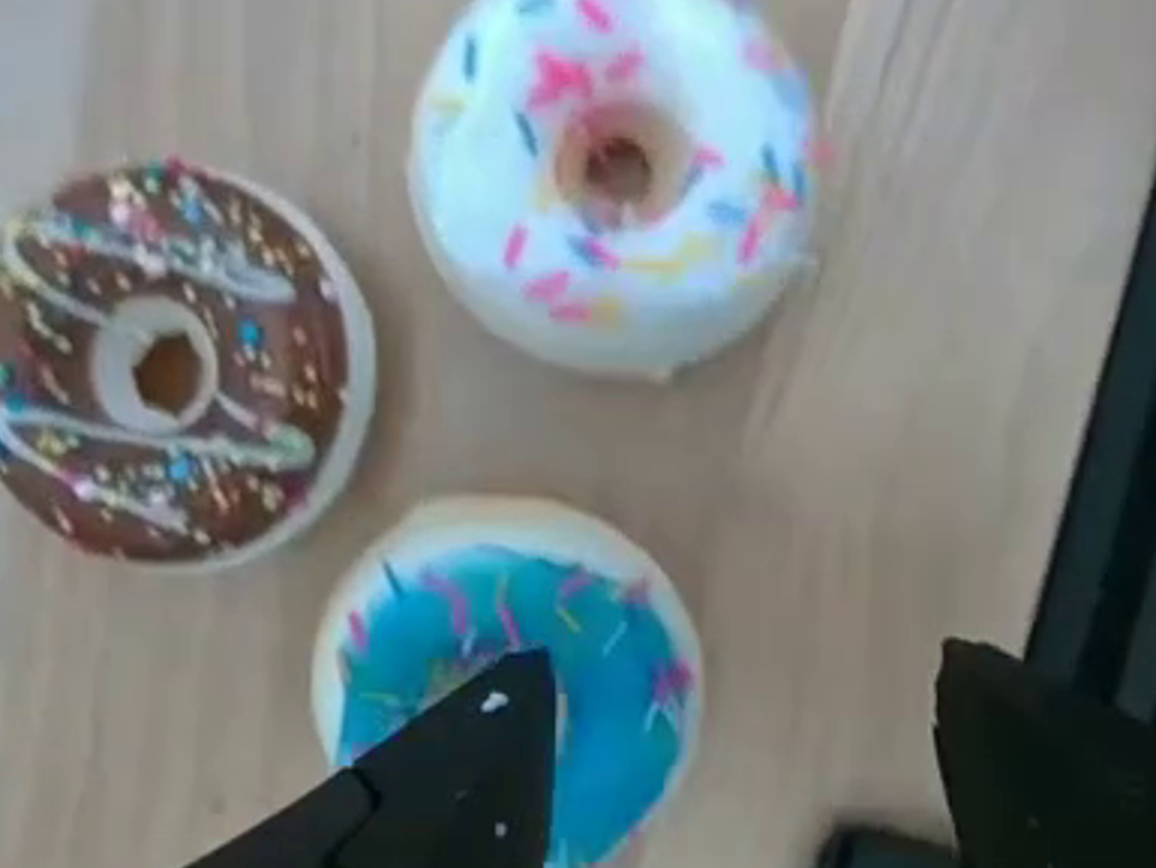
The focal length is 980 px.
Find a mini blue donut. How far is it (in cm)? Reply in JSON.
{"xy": [448, 605], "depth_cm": 11.8}
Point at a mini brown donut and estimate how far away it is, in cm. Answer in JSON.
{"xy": [169, 325], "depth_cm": 11.7}
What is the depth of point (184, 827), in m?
0.136
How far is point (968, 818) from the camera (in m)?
0.096
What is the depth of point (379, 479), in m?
0.133
